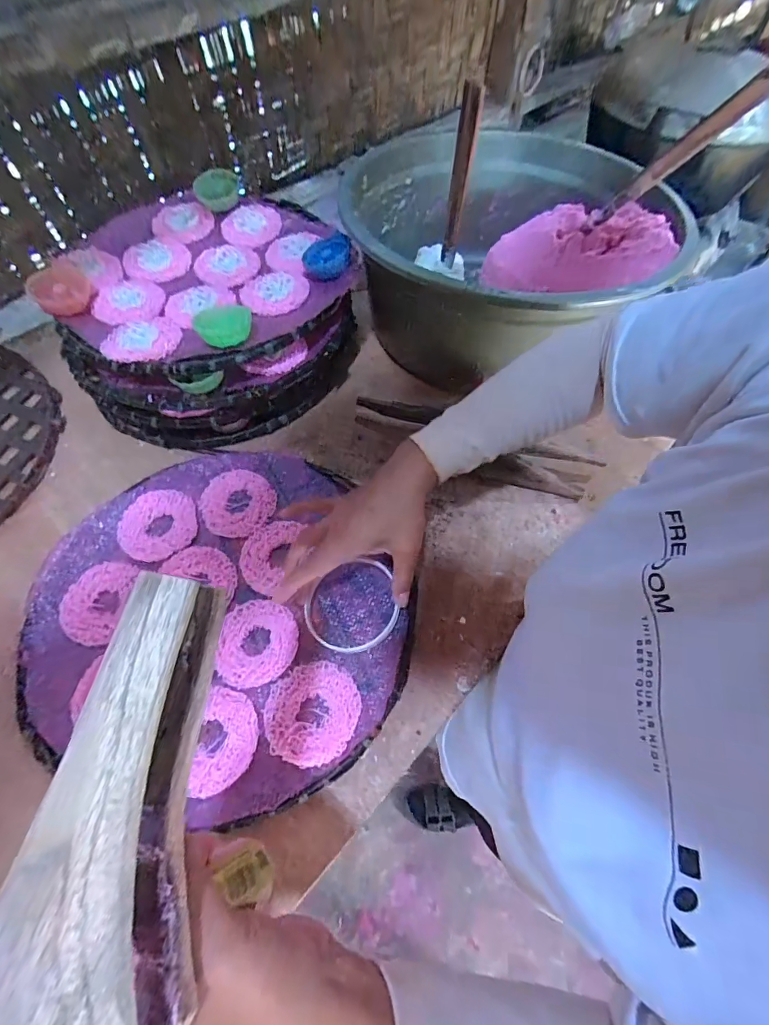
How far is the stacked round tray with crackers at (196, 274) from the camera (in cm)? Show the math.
Edge pixels: (55, 322), (357, 322)
Physical size ≈ 39.3 cm
Size in the image = 357 - 55 = 302 px
Focal length ≈ 440 px
Depth = focal length × physical size / size in the image = 440 × 39.3 / 302 = 57.3 cm
